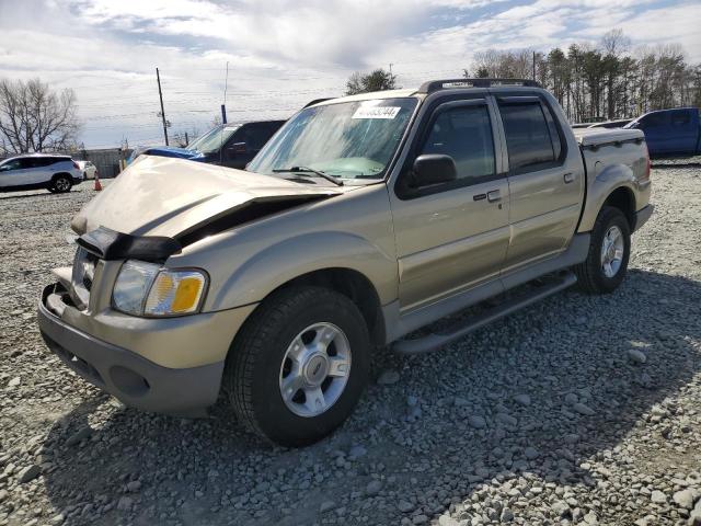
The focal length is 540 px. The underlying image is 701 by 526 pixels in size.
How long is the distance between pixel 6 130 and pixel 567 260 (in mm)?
83878

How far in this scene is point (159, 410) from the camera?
249cm

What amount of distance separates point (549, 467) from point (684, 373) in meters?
1.49

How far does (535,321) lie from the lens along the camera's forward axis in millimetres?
4441

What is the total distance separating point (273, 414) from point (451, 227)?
5.36ft

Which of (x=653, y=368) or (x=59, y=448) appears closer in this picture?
(x=59, y=448)

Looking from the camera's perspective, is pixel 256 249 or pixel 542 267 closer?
pixel 256 249

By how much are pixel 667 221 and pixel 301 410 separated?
7221mm

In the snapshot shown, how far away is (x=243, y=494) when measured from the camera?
2553 mm

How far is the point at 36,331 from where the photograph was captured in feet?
15.2

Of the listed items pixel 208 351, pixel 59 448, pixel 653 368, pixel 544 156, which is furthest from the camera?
pixel 544 156

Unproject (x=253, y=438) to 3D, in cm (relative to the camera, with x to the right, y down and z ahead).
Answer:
(-54, 97, 297)

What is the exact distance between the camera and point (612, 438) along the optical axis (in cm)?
282

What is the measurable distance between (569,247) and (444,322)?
1.29 m

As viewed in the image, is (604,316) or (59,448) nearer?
(59,448)

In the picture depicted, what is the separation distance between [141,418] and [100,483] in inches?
23.1

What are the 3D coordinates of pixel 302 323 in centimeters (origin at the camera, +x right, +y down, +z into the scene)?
(-24, 31, 270)

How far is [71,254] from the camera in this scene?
7.73m

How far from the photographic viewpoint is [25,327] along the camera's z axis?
4.77 m

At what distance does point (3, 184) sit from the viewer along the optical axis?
20359mm

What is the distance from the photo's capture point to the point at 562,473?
2557mm

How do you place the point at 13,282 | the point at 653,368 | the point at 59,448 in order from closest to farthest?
the point at 59,448 < the point at 653,368 < the point at 13,282

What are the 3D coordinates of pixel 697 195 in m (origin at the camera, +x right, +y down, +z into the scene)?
(6.56, -1.28, 10.15)
